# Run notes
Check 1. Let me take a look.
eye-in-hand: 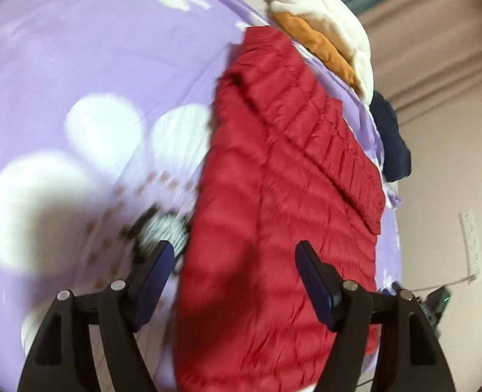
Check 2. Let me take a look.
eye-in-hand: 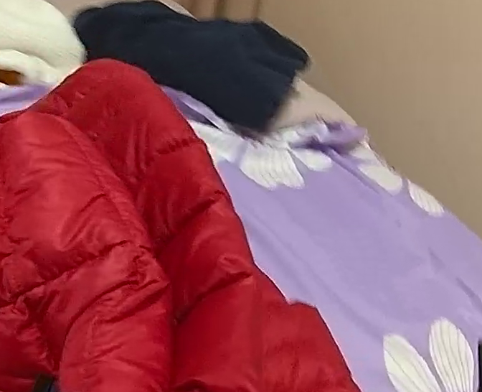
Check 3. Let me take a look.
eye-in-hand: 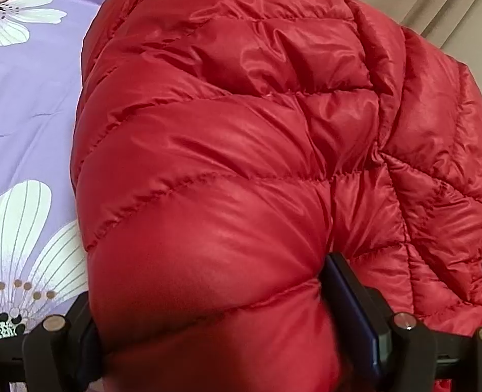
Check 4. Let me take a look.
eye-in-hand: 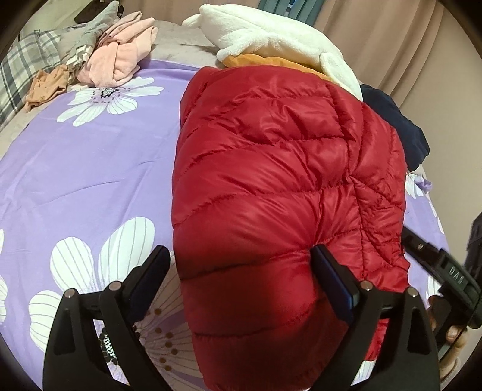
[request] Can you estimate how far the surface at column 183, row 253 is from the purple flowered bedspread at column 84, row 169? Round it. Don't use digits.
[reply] twenty-one centimetres
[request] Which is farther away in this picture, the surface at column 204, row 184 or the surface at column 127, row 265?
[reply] the surface at column 127, row 265
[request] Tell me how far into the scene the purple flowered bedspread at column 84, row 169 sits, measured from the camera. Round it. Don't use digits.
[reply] eighteen centimetres
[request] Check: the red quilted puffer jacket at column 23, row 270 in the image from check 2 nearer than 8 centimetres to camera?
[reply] no
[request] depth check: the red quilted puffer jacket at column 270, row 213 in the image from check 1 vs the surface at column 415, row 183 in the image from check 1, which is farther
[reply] the surface at column 415, row 183 in the image from check 1
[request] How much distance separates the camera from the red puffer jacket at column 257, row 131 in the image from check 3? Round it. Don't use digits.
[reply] ten centimetres
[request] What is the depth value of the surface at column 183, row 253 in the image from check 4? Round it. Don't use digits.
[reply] nine centimetres
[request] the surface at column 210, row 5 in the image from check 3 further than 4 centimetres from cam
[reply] yes
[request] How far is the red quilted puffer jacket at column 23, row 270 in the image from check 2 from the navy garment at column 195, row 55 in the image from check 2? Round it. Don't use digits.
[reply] fifty-five centimetres
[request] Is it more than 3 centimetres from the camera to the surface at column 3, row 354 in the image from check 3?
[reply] yes
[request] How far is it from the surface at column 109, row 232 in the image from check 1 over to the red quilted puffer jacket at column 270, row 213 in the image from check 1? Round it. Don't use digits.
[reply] fourteen centimetres
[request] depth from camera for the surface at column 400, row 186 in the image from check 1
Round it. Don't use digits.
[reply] one hundred seventeen centimetres
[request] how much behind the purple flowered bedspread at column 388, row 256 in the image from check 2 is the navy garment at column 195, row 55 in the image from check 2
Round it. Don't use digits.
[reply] fifteen centimetres
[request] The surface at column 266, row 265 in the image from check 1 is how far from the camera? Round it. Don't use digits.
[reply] seventeen centimetres
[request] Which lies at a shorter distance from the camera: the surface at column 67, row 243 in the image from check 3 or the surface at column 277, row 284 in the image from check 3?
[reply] the surface at column 277, row 284 in the image from check 3
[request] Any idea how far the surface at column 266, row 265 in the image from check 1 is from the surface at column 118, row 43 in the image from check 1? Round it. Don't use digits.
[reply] thirty centimetres
